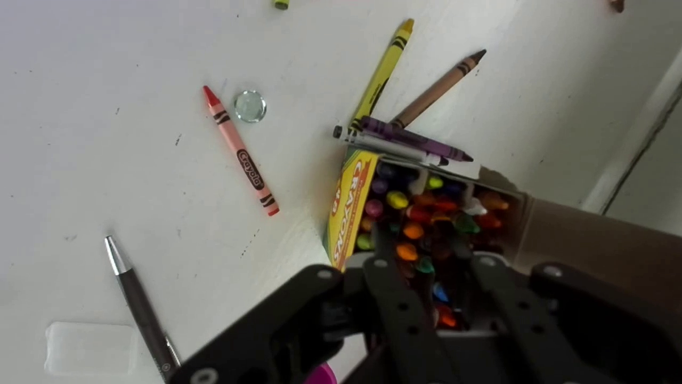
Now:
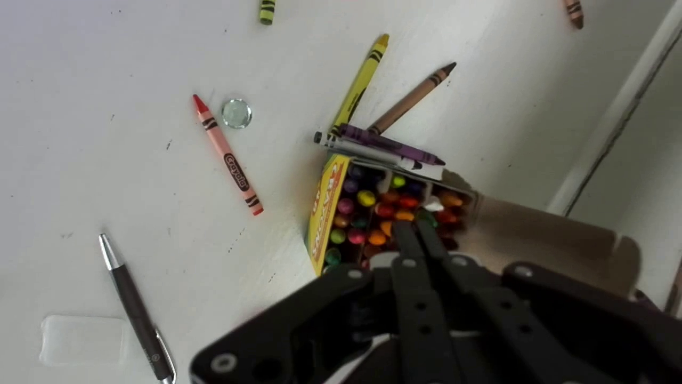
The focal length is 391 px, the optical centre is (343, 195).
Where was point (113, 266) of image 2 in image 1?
[120, 271]
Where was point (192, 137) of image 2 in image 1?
[202, 132]
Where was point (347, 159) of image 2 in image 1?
[375, 156]
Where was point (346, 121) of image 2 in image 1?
[368, 114]
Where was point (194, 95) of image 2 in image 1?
[204, 86]
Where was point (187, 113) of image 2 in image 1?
[197, 106]
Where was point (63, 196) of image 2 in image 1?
[66, 196]
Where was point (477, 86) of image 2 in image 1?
[508, 75]
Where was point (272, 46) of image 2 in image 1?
[288, 33]
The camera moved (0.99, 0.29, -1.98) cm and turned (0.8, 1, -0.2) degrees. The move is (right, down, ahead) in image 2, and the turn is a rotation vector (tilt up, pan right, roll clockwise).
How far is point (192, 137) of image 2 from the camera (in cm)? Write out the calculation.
Match in image 1: (202, 132)
Lens distortion: small
Without the rotation = (202, 132) rotated by (-0.8, -1, 0.2) degrees = (195, 137)
Parallax in x = 195 − 192 = 3 px, too small to triangulate
Estimated depth ≈ 26.6 cm
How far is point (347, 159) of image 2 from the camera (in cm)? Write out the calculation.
Match in image 1: (375, 156)
Lens distortion: small
Without the rotation = (375, 156) rotated by (-0.8, -1, 0.2) degrees = (368, 162)
Parallax in x = 368 − 347 = 21 px
Pixels from centre = 368 − 343 = 25 px
Depth = (focal length × move right − pixels from centre × move ahead) ÷ parallax = (391 × 0.99 − 25 × (-1.98)) ÷ 21 = (387.09 − (-49.5)) ÷ 21 = 436.59 ÷ 21 = 20.8 cm
